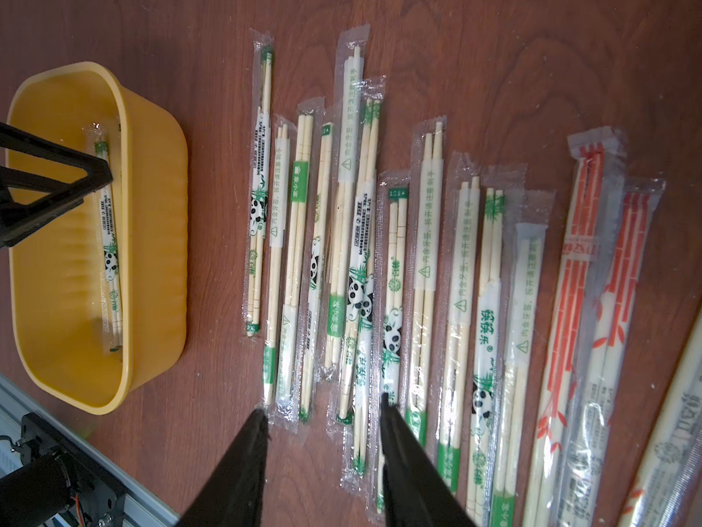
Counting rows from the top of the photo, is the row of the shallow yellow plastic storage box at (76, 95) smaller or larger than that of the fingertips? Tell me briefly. The row number is smaller for the shallow yellow plastic storage box at (76, 95).
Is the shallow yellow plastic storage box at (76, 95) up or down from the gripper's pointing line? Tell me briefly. Move up.
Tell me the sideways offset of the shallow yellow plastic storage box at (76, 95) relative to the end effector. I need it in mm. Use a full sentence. The sideways correction needed to align the end effector with the shallow yellow plastic storage box at (76, 95) is 219mm to the left.
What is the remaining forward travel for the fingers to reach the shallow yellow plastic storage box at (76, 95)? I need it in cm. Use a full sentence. The along-axis distance from the fingertips to the shallow yellow plastic storage box at (76, 95) works out to 21.9cm.
